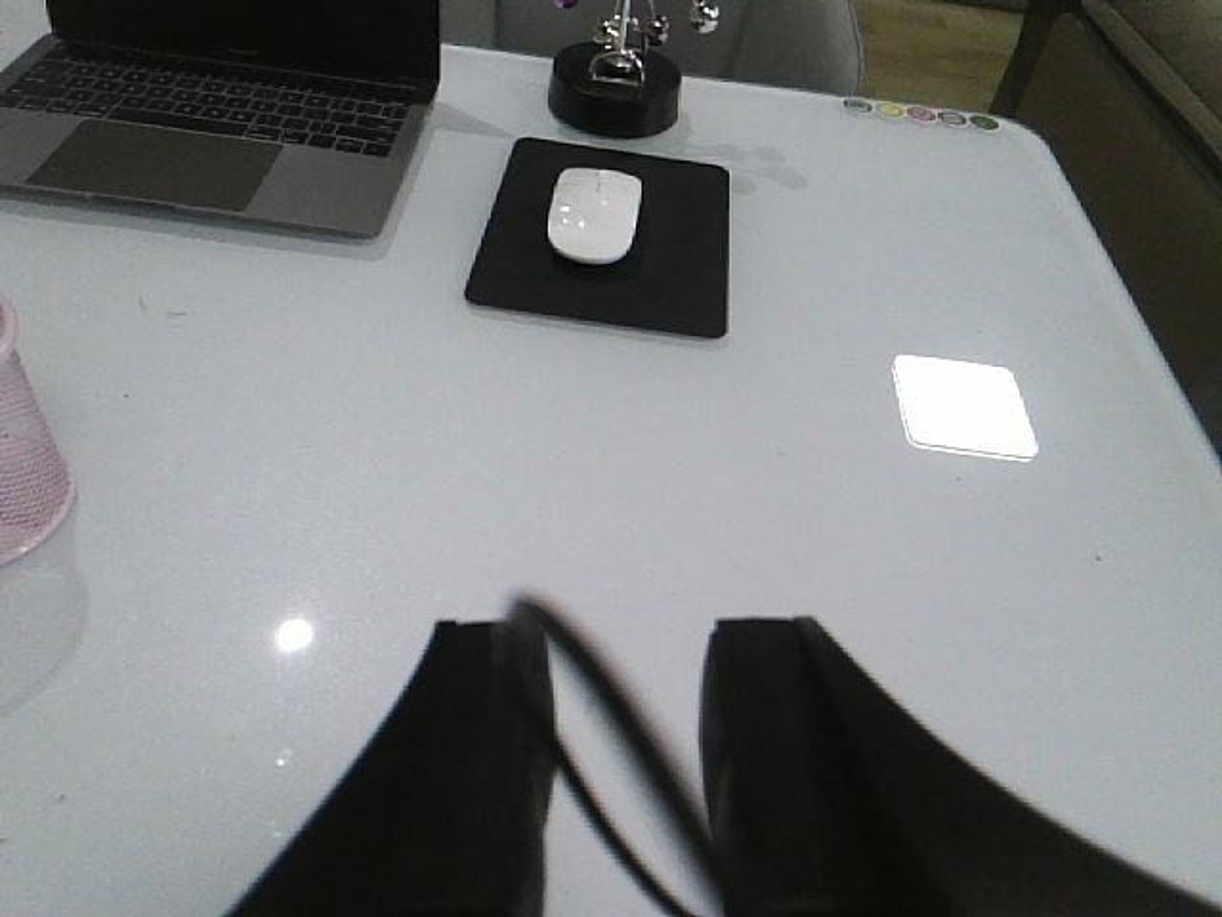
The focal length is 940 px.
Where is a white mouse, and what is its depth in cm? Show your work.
Pixel: (594, 213)
Edges: (548, 211), (636, 222)
Span in the image = sqrt((636 - 548)^2 + (222 - 211)^2) = 89 px
Real span ≈ 5.7 cm
Depth = focal length * real span / span in the image = 940 * 5.7 / 89 = 60.2 cm
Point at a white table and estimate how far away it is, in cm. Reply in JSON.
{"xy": [631, 480], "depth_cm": 48.6}
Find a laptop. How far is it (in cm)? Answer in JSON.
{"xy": [220, 115], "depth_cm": 67.1}
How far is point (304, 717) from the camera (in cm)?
38.0
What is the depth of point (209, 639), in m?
0.398
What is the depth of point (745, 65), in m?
0.901
